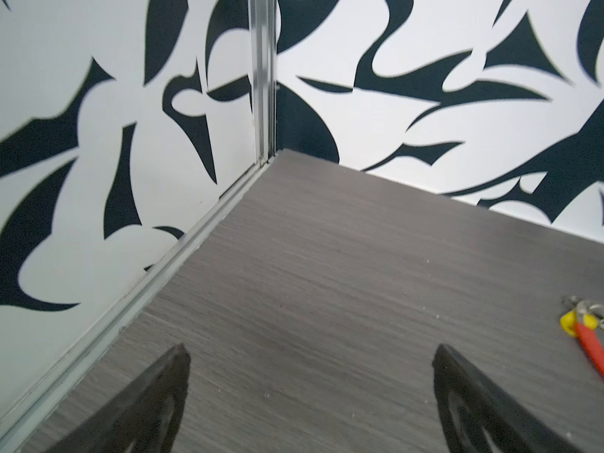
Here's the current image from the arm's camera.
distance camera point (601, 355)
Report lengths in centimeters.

Point (601, 355) is at a depth of 25.0 cm.

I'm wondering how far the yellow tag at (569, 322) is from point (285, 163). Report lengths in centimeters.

The segment joining point (285, 163) and the yellow tag at (569, 322) has a length of 43.4 cm.

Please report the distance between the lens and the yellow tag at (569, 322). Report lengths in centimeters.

The estimated depth of the yellow tag at (569, 322) from the camera is 28.0 cm.

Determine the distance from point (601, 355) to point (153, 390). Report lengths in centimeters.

Going straight from point (601, 355) to point (153, 390) covers 39.4 cm.

